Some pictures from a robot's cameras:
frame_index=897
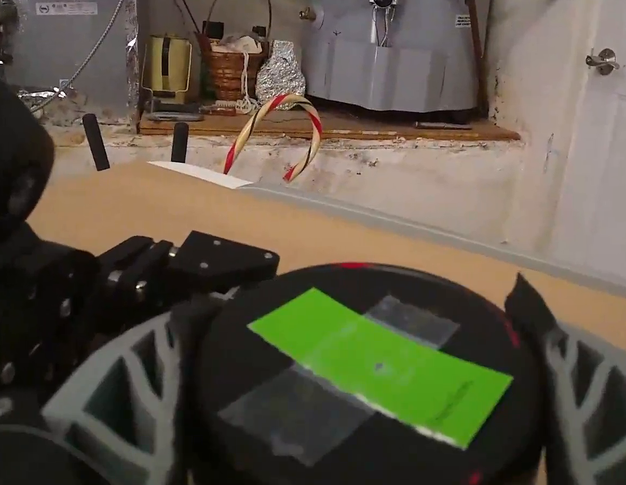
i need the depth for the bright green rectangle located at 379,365 99 mm
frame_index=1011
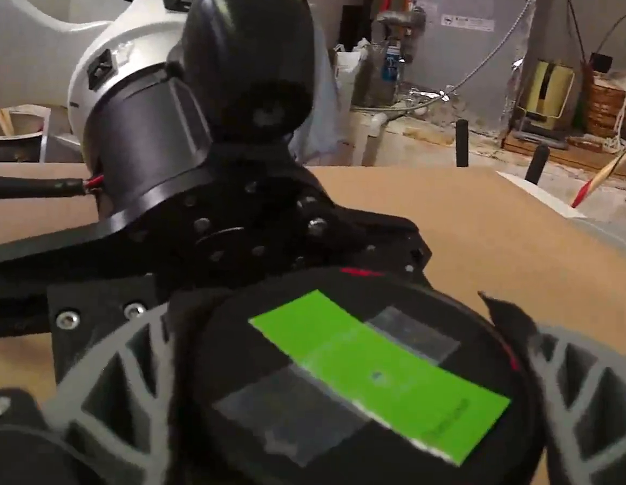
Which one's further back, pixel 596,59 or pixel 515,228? Pixel 596,59
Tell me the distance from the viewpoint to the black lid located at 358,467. 80 mm
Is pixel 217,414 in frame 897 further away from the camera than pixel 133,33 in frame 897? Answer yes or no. No
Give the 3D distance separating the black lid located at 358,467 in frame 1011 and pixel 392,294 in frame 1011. 47 mm
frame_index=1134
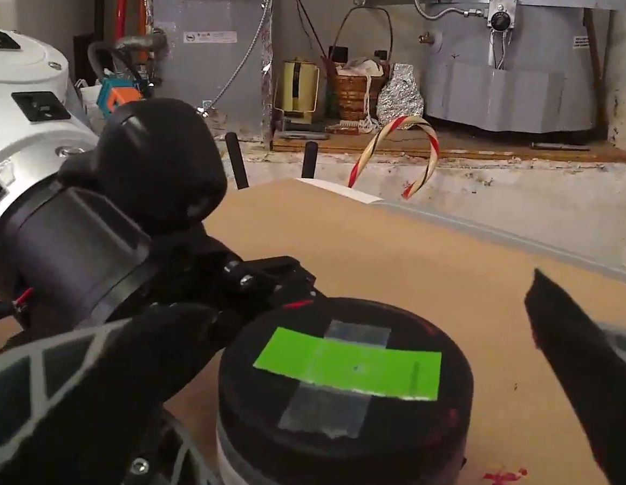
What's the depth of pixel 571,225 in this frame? 1521 mm
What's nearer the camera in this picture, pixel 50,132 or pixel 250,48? Pixel 50,132
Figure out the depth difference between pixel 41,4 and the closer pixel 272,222 936 mm
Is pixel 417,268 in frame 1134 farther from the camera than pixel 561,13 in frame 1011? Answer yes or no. No
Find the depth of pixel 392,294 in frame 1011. 120 mm
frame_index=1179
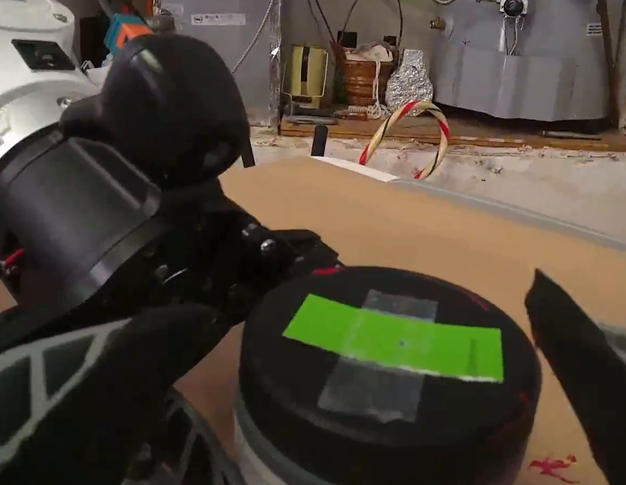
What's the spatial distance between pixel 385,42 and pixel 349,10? 230 mm
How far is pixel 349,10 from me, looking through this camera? 1859 mm
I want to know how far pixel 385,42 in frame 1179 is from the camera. 1753 mm
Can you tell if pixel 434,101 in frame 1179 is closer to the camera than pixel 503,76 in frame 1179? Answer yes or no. No
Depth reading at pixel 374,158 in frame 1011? 1435 mm
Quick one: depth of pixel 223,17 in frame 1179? 1433 mm
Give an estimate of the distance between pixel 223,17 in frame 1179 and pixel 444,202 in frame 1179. 1222 mm
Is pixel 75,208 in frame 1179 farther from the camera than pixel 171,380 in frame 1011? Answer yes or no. Yes
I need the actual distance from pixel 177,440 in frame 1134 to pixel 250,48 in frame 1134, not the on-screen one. 1469 mm
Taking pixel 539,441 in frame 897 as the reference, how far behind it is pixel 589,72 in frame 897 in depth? 1230 mm
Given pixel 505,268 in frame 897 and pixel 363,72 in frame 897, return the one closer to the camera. Pixel 505,268 in frame 897
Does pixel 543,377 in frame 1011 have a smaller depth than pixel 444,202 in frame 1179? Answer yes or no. Yes
